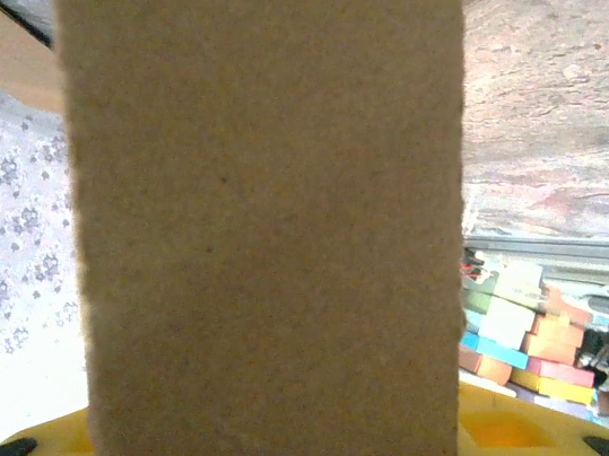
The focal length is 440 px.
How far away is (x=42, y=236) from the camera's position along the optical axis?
747 millimetres

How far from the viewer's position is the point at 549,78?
0.421 feet

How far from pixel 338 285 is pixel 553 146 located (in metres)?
0.151

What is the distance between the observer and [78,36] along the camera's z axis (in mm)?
50

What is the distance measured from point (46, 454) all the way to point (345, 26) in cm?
7.0

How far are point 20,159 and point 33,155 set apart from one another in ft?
0.067

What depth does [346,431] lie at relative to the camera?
0.193ft

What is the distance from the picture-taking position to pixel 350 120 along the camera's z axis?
0.054m

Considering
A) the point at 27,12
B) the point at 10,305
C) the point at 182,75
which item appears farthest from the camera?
the point at 10,305

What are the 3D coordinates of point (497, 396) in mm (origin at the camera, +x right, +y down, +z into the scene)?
(33, 29, 75)

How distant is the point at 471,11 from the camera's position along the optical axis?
0.112m

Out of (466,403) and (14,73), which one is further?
(14,73)

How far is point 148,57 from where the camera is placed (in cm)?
5.1

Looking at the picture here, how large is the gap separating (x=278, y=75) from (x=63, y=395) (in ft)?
2.854

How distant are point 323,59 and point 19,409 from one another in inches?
35.39

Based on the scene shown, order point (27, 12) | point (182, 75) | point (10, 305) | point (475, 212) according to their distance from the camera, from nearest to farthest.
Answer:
1. point (182, 75)
2. point (27, 12)
3. point (475, 212)
4. point (10, 305)

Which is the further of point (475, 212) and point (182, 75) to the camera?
point (475, 212)

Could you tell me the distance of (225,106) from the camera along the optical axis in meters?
0.053

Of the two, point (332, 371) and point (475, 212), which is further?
point (475, 212)

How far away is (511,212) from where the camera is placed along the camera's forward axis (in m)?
0.282

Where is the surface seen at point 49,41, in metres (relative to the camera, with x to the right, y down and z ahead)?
(-0.148, -0.109, 0.253)

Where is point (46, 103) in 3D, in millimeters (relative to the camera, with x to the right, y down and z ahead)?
(-246, -119, 417)
